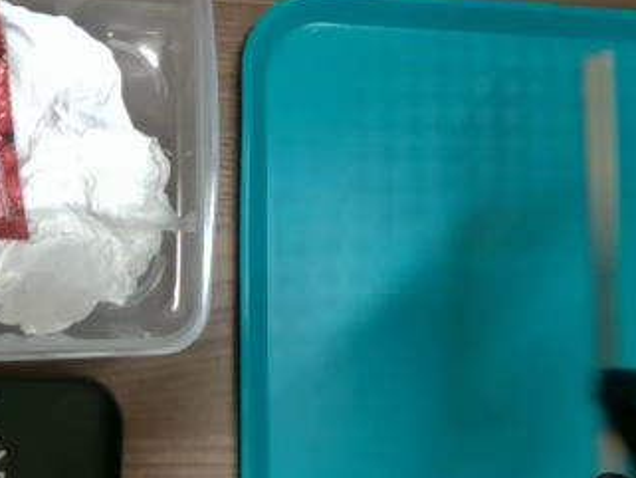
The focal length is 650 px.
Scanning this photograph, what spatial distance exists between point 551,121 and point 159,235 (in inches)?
10.11

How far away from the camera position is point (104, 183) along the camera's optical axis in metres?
0.32

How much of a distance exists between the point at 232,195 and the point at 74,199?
9.0cm

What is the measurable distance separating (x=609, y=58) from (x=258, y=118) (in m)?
0.23

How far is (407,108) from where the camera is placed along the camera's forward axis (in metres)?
0.40

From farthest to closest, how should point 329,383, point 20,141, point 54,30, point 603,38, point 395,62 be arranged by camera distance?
1. point 603,38
2. point 395,62
3. point 329,383
4. point 54,30
5. point 20,141

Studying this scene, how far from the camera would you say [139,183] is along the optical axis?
0.33m

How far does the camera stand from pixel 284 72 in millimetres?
384

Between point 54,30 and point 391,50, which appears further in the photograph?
point 391,50

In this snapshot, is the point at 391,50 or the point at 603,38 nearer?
the point at 391,50

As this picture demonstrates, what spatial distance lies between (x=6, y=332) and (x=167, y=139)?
135mm

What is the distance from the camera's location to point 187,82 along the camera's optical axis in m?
0.36

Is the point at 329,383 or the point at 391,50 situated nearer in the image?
the point at 329,383

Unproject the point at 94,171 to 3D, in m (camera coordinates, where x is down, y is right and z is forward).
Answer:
(-0.034, -0.113, 0.319)

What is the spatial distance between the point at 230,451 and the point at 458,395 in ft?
0.46

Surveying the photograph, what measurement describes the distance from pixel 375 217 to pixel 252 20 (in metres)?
0.14

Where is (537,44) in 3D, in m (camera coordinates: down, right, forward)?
(-0.123, 0.138, 0.424)

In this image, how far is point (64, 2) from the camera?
34.1cm

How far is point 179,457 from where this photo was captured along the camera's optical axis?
0.35m

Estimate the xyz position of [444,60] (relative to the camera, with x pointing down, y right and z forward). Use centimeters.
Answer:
(-10.9, 7.7, 40.9)

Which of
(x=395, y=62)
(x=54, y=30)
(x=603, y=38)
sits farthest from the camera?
(x=603, y=38)

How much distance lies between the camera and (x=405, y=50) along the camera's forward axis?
0.40 m

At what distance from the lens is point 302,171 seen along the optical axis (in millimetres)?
382
